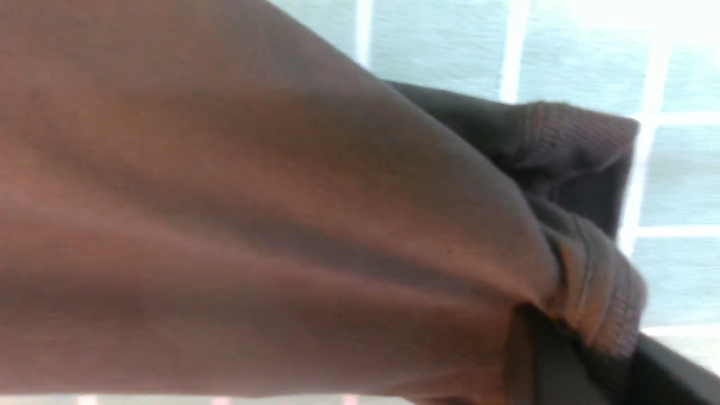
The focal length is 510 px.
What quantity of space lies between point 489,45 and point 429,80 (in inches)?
0.77

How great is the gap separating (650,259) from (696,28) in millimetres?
73

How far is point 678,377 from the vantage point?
7.6 cm

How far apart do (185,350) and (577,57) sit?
5.58 inches

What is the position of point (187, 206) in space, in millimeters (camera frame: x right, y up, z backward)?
(-45, 1, -128)

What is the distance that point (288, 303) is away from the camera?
5.42 inches

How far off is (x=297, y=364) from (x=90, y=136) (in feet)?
0.26

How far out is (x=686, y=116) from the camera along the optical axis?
0.515ft

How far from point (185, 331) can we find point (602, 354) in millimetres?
108

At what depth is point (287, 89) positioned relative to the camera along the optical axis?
118 mm

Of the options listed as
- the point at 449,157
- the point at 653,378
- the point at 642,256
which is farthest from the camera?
the point at 642,256

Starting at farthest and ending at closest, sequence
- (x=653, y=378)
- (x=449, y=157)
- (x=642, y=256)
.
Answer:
(x=642, y=256)
(x=449, y=157)
(x=653, y=378)

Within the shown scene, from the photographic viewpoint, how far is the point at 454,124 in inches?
5.07

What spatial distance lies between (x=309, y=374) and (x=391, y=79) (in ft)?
0.29

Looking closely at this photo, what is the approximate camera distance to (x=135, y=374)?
0.15m

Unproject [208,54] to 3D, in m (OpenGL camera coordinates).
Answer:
(-0.037, 0.036, -0.118)

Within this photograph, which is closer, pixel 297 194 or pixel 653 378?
pixel 653 378

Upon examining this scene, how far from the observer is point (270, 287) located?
0.14 meters

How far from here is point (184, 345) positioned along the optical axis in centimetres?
14.6

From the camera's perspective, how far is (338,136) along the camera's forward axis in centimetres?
11.9

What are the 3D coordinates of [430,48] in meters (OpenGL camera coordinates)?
(0.018, 0.047, -0.148)

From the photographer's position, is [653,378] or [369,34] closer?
[653,378]
